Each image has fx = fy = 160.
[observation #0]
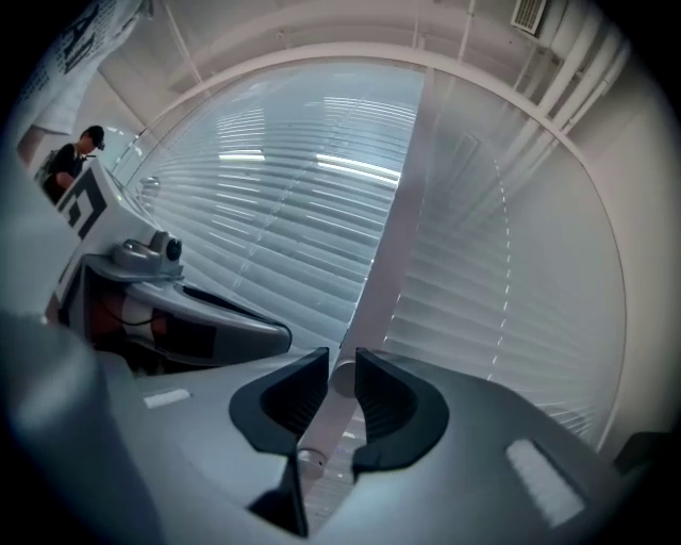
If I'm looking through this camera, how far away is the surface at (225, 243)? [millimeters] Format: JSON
{"value_mm": 201}
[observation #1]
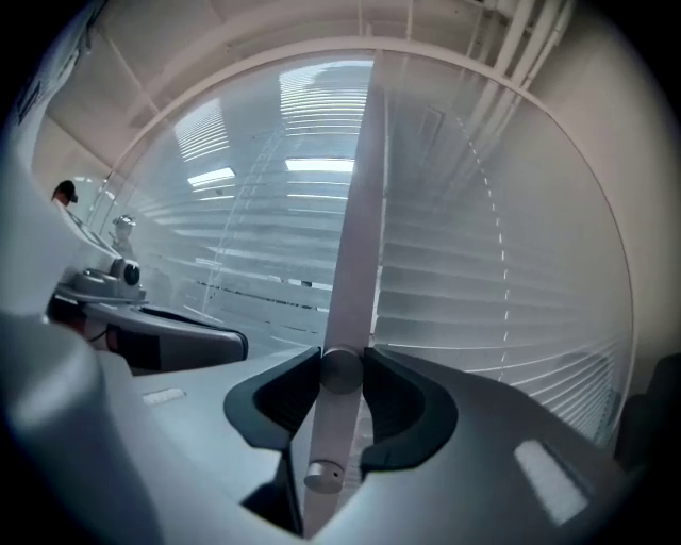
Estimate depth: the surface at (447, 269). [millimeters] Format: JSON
{"value_mm": 146}
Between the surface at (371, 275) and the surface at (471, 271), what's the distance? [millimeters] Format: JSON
{"value_mm": 123}
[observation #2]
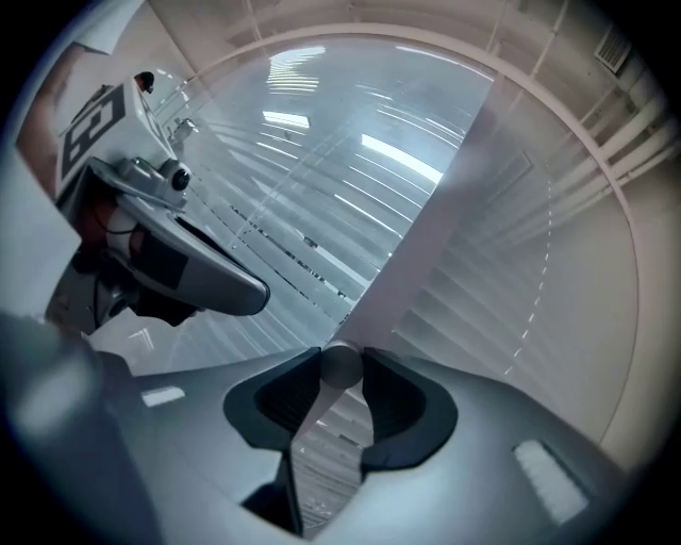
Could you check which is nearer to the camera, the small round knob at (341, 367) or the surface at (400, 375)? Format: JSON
{"value": "surface at (400, 375)"}
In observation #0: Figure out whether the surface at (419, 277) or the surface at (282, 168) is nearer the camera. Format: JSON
{"value": "surface at (419, 277)"}
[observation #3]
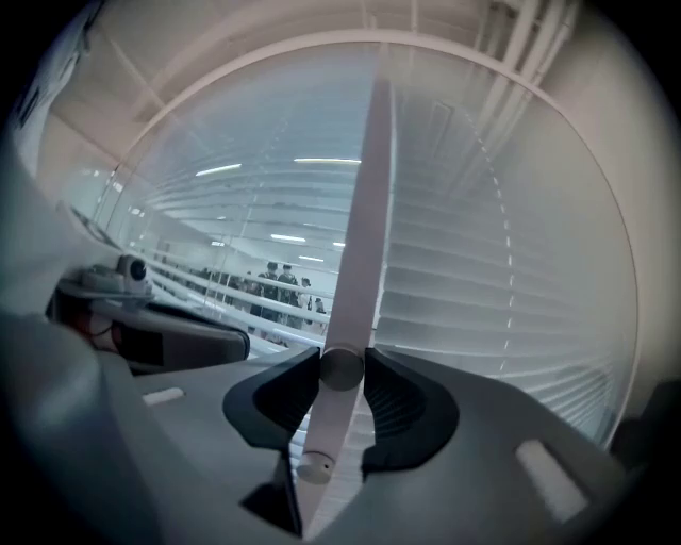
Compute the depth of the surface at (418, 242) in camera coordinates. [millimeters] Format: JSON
{"value_mm": 146}
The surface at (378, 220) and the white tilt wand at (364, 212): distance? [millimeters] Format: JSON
{"value_mm": 14}
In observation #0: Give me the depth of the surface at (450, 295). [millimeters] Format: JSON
{"value_mm": 159}
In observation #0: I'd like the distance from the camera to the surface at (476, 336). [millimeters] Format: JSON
{"value_mm": 143}
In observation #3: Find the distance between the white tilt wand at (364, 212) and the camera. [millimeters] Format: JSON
{"value_mm": 129}
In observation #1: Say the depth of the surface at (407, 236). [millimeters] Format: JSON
{"value_mm": 155}
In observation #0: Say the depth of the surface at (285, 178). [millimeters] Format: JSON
{"value_mm": 227}
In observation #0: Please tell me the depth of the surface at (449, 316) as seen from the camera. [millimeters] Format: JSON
{"value_mm": 153}
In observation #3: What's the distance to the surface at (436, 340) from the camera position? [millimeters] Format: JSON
{"value_mm": 125}
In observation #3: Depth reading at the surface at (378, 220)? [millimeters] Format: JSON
{"value_mm": 128}
